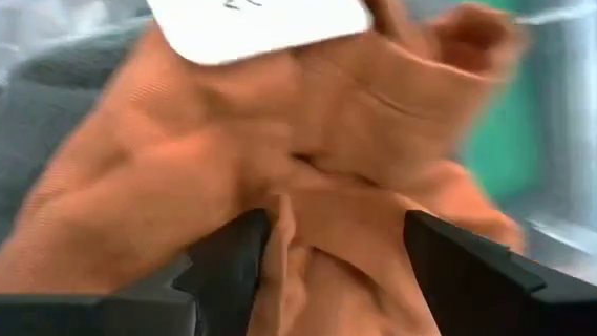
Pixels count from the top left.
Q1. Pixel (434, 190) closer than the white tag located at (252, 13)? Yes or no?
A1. No

